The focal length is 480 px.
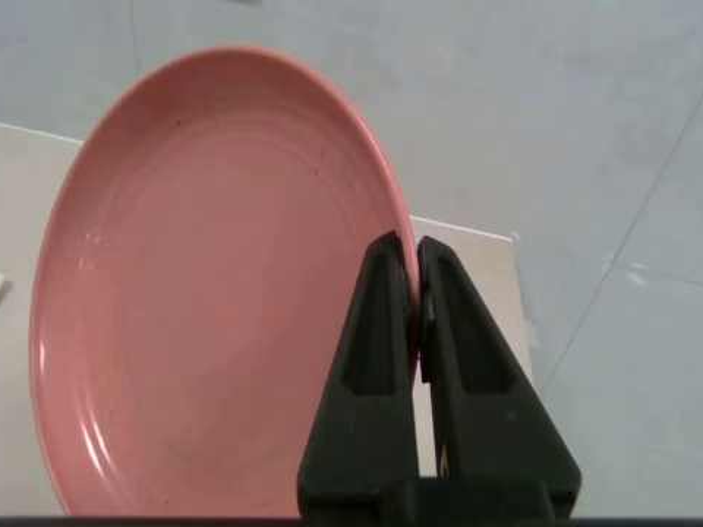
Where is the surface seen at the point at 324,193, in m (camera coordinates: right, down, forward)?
(-0.008, -0.021, 0.147)

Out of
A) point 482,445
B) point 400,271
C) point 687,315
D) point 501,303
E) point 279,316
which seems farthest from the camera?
point 687,315

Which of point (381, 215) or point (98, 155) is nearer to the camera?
point (381, 215)

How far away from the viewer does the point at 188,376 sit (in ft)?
0.568

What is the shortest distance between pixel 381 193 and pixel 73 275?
137 mm

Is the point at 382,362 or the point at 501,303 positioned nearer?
the point at 382,362

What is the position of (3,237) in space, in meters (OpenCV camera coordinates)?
(-0.385, -0.028, 0.545)

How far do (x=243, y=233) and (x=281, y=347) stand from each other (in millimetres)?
41

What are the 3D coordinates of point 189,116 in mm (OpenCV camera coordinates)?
(-57, -52, 171)

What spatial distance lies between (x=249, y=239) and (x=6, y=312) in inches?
16.54

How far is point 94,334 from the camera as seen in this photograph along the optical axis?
19.1 cm

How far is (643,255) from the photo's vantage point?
71.4cm

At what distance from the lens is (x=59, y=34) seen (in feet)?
2.336

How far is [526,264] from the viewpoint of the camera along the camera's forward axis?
75.5cm

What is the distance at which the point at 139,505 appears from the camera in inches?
6.54

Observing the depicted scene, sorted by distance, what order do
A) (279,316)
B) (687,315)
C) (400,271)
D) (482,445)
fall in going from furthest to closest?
(687,315) → (279,316) → (400,271) → (482,445)

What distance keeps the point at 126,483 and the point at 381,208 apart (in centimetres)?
13.4

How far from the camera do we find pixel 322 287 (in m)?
0.146

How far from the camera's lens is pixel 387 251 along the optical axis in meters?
0.110

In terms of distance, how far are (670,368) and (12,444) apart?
93.7 cm

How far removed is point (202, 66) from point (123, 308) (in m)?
0.096

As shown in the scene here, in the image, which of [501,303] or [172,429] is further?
[501,303]

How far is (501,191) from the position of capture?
2.310ft
